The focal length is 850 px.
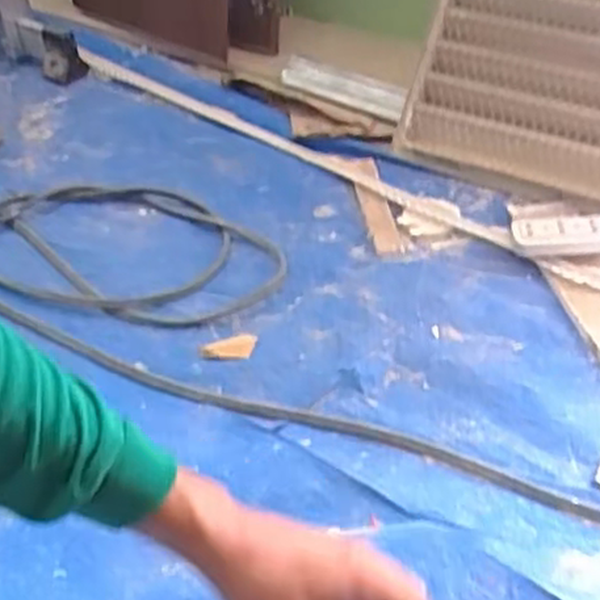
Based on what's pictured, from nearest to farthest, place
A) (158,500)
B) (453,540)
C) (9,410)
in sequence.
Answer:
(9,410) → (158,500) → (453,540)

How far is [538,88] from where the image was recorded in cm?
107.3

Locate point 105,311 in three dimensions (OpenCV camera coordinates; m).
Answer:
(-0.233, 0.013, 1.027)

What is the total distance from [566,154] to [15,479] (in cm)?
82.2

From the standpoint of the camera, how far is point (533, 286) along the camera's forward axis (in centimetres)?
100.6

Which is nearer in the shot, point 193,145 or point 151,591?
point 151,591

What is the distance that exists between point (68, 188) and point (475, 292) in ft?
1.90

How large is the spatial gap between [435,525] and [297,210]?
496mm

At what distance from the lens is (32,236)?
114.3cm

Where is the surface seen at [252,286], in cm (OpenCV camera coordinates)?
(-5.7, -1.7, 103.2)

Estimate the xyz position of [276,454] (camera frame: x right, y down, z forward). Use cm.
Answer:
(-2.4, 15.5, 86.3)

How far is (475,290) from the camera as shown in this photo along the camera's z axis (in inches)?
39.30

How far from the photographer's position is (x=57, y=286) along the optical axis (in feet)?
3.48

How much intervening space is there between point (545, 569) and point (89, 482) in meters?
0.47

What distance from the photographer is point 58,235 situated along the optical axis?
1143 mm

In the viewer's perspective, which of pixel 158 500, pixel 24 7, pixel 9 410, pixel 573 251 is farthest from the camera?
pixel 24 7

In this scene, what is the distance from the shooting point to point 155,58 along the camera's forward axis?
142.0cm

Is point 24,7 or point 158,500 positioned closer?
point 158,500

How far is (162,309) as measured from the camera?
102.9 centimetres

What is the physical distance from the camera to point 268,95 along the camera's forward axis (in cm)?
128.1

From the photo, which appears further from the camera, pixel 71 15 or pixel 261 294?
pixel 71 15

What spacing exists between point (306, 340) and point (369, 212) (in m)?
0.22

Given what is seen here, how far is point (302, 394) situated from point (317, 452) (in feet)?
0.26
